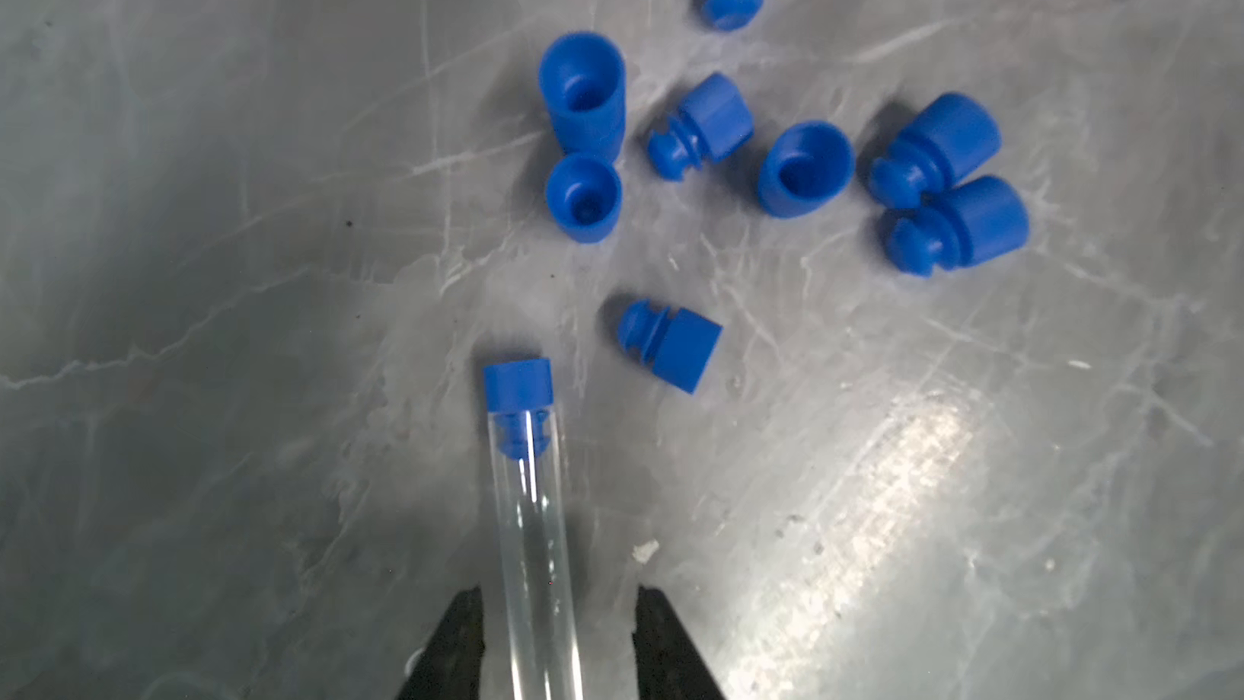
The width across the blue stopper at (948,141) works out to 1.5 cm.
